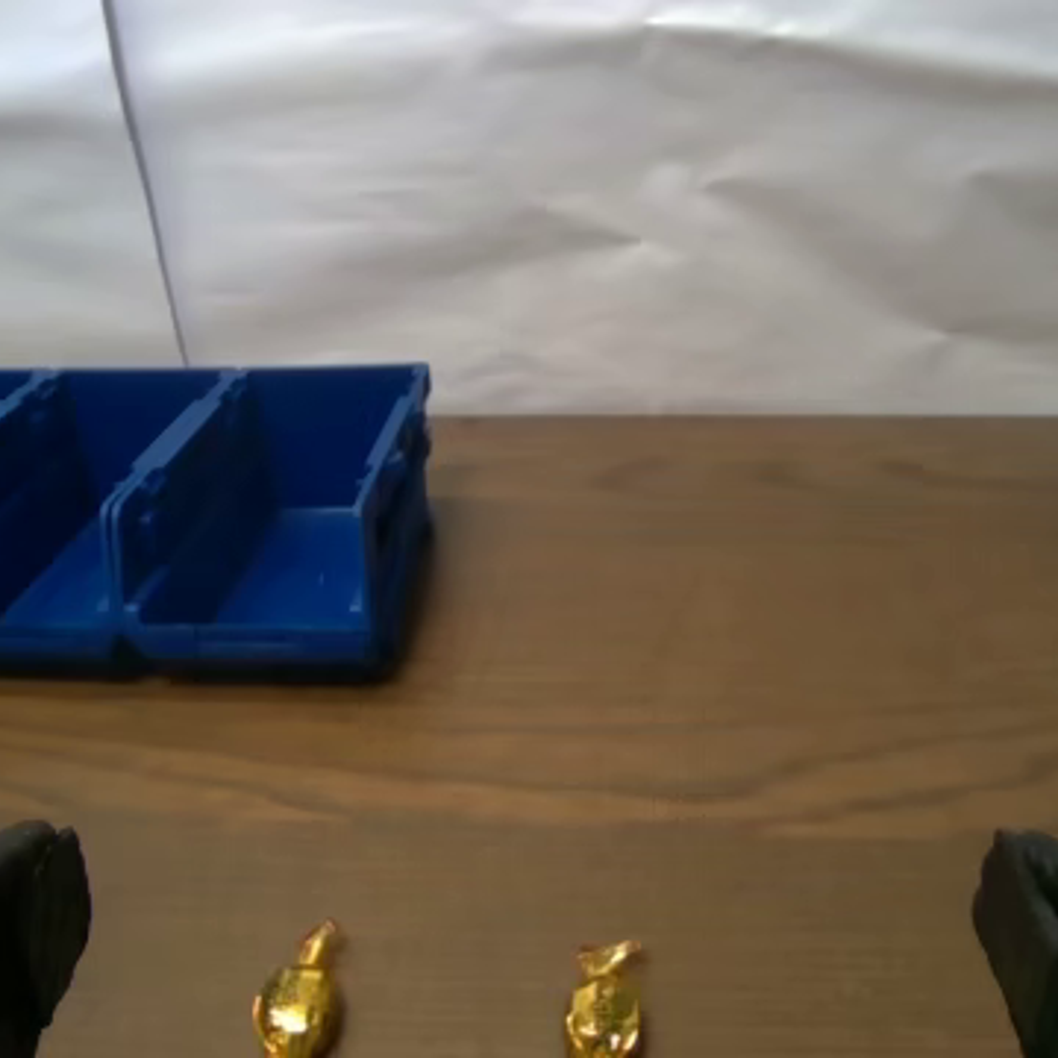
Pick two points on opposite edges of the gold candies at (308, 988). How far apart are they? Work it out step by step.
Actual size ≈ 2.0 cm
Edge pixels: (263, 988), (336, 988)
Size in pixels = 336 - 263 = 73 px
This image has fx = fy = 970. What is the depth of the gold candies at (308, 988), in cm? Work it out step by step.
Distance = focal length · actual size / size in pixels = 970 · 2.0 / 73 = 26.6 cm
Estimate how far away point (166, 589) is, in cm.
38.7
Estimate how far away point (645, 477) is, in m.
0.538
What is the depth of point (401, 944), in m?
0.287
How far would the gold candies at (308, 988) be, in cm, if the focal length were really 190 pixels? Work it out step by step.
Distance = focal length · actual size / size in pixels = 190 · 2.0 / 73 = 5.2 cm
